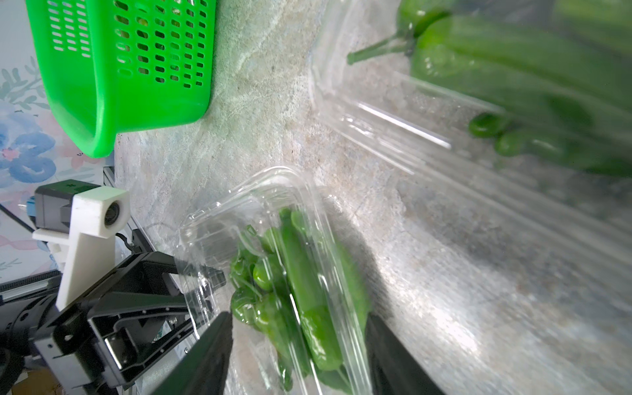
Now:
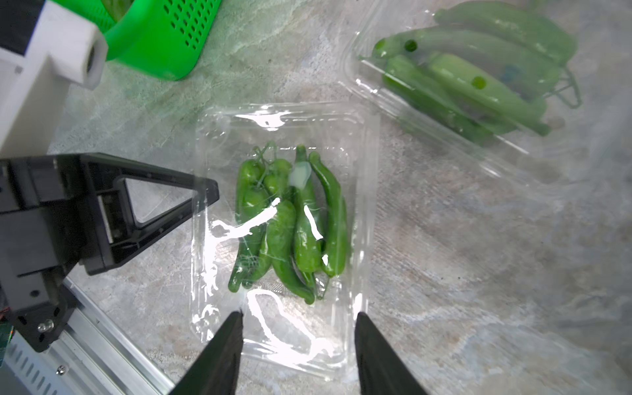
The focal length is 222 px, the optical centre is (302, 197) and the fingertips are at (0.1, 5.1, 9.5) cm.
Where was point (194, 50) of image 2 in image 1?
[201, 85]
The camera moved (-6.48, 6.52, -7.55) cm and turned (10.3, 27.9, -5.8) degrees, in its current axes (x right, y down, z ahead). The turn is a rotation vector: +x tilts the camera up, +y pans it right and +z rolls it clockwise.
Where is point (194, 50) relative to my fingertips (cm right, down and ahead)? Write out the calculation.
Same point in image 1: (201, 85)
Lens distortion: small
Corrected for the turn = (201, 85) rotated by (-10.3, -27.9, 5.8) degrees = (55, 77)
Shift in x = 55 − 194 = -139 px
Pixels from centre = 55 − 302 = -247 px
Depth = (focal length × move right − pixels from centre × move ahead) / shift = (222 × (-6.48) − (-247) × (-7.55)) / (-139) = (-1438.56 − 1864.85) / (-139) = -3303.41 / (-139) = 23.8 cm
Right of the camera ≈ -11.5 cm
Down from the camera ≈ -14.8 cm
From the fingertips = (right, down, depth) − fingertips = (-11.5, -14.8, 23.8) − (0.1, 5.1, 9.5) = (-11.6, -19.9, 14.3) cm
Between the fingers? no
